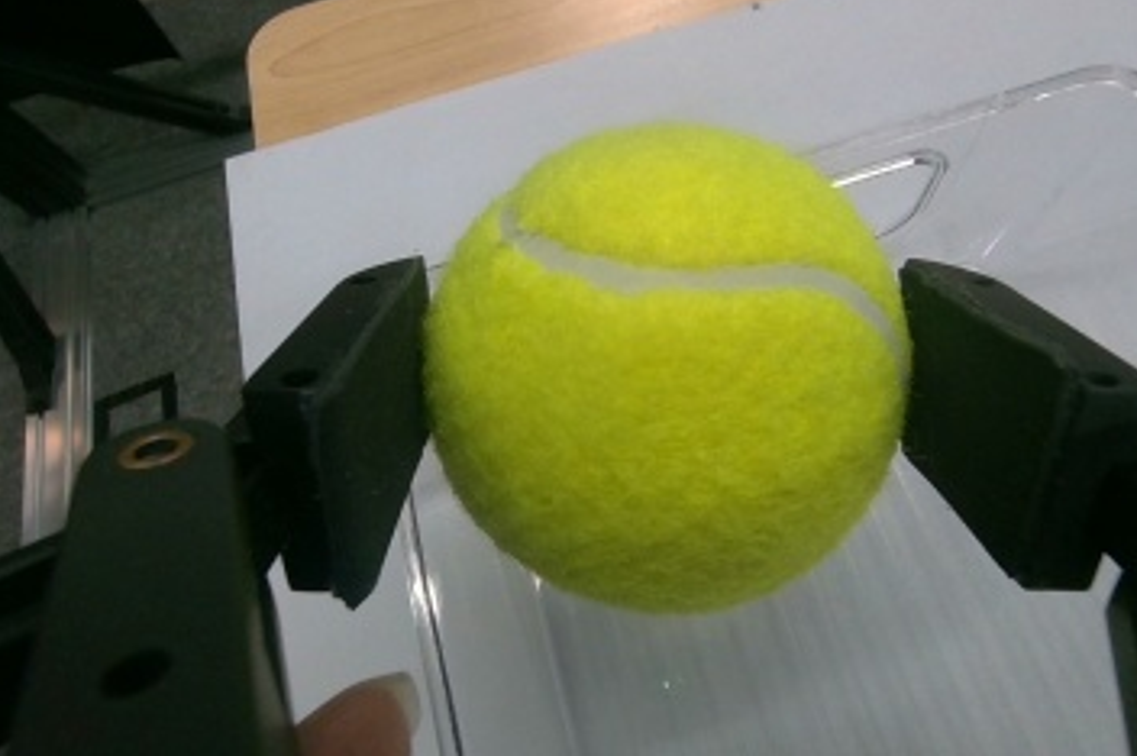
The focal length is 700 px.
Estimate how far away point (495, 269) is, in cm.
7.0
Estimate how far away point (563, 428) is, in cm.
6.8
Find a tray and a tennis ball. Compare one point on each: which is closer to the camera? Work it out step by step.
Tray: pixel (1061, 185), depth ≈ 21.0 cm
Tennis ball: pixel (667, 327), depth ≈ 6.3 cm
Depths: 6.3 < 21.0
Answer: tennis ball
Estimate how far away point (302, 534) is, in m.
0.07
